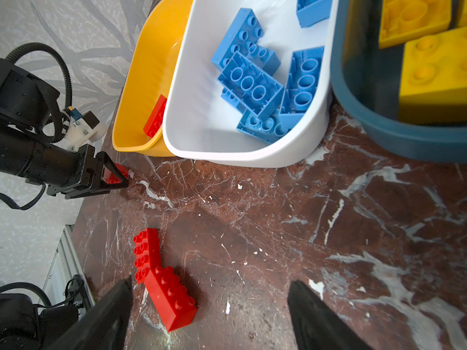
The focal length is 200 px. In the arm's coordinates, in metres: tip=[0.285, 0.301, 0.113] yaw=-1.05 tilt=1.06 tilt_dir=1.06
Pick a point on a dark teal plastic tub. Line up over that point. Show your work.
Dark teal plastic tub: at (365, 67)
Going straight down, the gripper lands at: (287, 275)
Error right in the image ≈ 0.088 m
Error up in the image ≈ 0.134 m
Image right, in the arm's axes = (cos(yaw), sin(yaw)) = (cos(-1.05), sin(-1.05)) = (0.498, -0.867)
Image up, in the arm's axes = (-sin(yaw), cos(yaw)) = (0.867, 0.498)
Move = error right × image right + error up × image up = 0.088 × (0.498, -0.867) + 0.134 × (0.867, 0.498) = (0.160, -0.010) m
Target = tip + move = (0.285, 0.301) + (0.160, -0.010) = (0.445, 0.291) m
Distance to move = √(0.160² + (-0.010)²) = 0.160 m
Lined up already (within 0.02 m)? 0.160 ≥ 0.02, so no
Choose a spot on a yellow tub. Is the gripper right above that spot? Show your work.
Yellow tub: at (157, 51)
Going straight down, the gripper lands at: (287, 275)
Error right in the image ≈ -0.177 m
Error up in the image ≈ 0.359 m
Image right, in the arm's axes = (cos(yaw), sin(yaw)) = (cos(-1.05), sin(-1.05)) = (0.498, -0.867)
Image up, in the arm's axes = (-sin(yaw), cos(yaw)) = (0.867, 0.498)
Move = error right × image right + error up × image up = -0.177 × (0.498, -0.867) + 0.359 × (0.867, 0.498) = (0.223, 0.332) m
Target = tip + move = (0.285, 0.301) + (0.223, 0.332) = (0.508, 0.633) m
Distance to move = √(0.223² + 0.332²) = 0.400 m
Lined up (within 0.02 m)? 0.400 ≥ 0.02, so no
